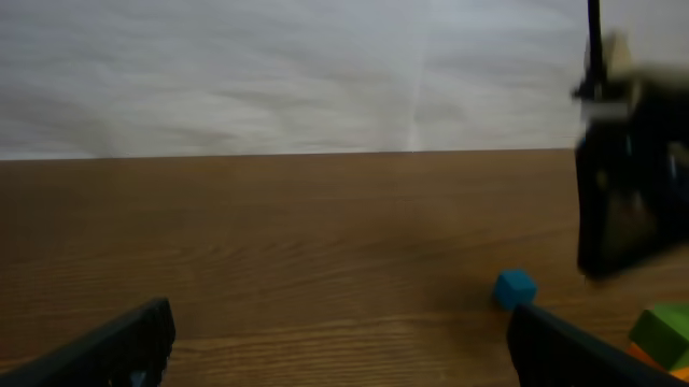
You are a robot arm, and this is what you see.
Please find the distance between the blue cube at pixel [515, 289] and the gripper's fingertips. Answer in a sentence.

From the end effector fingertips to the blue cube at pixel [515, 289] it is 295 mm.

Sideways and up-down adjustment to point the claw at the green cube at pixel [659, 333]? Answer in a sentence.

Lining up the fingers on the green cube at pixel [659, 333] means moving them 196 mm right and 100 mm down.

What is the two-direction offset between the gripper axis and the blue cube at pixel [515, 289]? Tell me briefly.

It's 158 mm right and 155 mm down.

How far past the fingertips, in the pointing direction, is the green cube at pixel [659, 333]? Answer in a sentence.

The green cube at pixel [659, 333] lies ahead of the gripper tips, along the gripper axis, by 97 mm.

